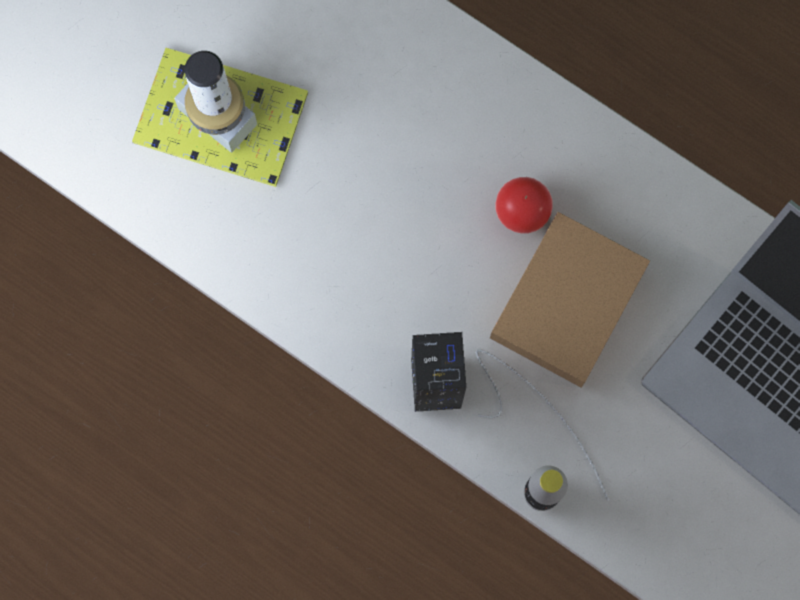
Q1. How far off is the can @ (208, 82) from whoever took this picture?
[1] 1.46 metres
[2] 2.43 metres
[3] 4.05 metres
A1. 2

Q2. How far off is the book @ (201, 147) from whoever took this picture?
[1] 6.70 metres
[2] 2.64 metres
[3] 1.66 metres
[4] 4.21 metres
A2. 2

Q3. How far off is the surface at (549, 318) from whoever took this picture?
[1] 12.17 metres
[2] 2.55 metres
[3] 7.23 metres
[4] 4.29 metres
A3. 2

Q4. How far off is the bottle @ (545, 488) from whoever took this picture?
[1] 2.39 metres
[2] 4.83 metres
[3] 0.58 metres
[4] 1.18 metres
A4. 1

